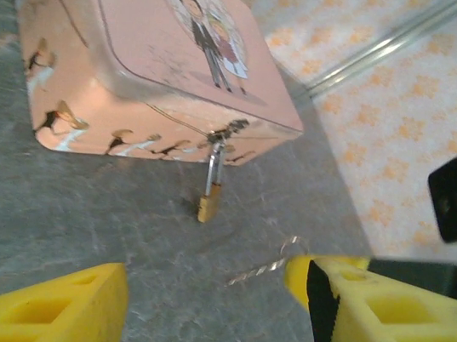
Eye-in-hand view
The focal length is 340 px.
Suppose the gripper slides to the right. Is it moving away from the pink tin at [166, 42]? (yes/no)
yes
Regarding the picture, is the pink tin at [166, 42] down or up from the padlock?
up
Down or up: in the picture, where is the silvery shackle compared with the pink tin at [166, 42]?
down
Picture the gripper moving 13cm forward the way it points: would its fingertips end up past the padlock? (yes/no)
no
